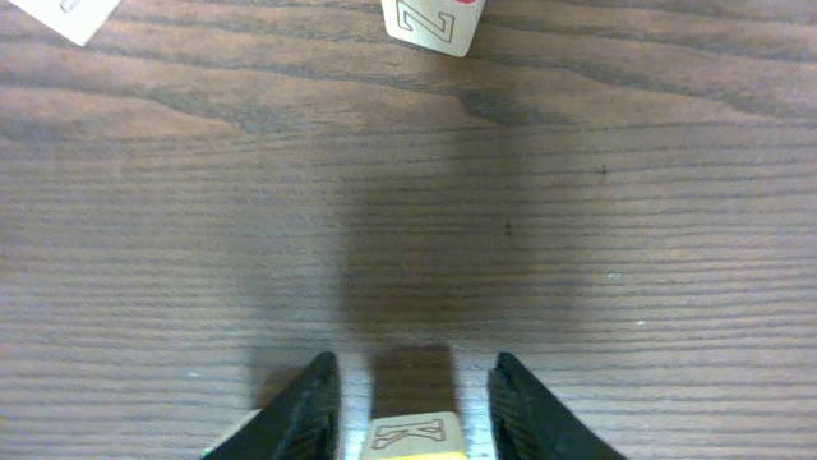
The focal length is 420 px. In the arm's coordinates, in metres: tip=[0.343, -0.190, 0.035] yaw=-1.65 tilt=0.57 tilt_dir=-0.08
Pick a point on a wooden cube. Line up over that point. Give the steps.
Wooden cube: pixel (418, 436)
Going straight down, the gripper lands at: (408, 346)
Offset right in the image ≈ 0.003 m
Offset up in the image ≈ -0.022 m
Image right, in the arm's axes = (cos(yaw), sin(yaw)) = (cos(-1.65), sin(-1.65)) = (-0.079, -0.997)
Image up, in the arm's axes = (-sin(yaw), cos(yaw)) = (0.997, -0.079)
Move = offset right · image right + offset up · image up = 0.003 · (-0.079, -0.997) + (-0.022) · (0.997, -0.079) = (-0.022, -0.001) m
Goal = tip + move = (0.343, -0.190) + (-0.022, -0.001) = (0.321, -0.191) m
Length of the move = √((-0.022)² + (-0.001)²) = 0.022 m
Lined up before moving (within 0.02 m)? 0.022 ≥ 0.02, so no
